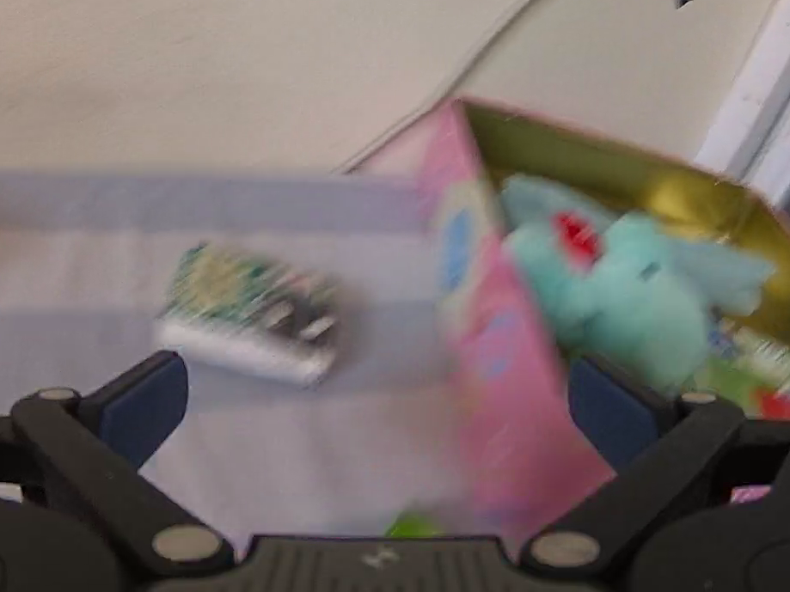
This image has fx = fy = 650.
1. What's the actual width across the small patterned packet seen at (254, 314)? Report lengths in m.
roughly 0.08m
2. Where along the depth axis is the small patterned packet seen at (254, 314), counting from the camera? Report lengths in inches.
I'd say 11in.
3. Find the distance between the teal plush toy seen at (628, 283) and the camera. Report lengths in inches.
Maybe 11in.
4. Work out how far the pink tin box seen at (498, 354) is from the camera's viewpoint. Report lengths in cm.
That's 28cm.
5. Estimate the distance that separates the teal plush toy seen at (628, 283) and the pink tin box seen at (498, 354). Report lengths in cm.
Just about 7cm.
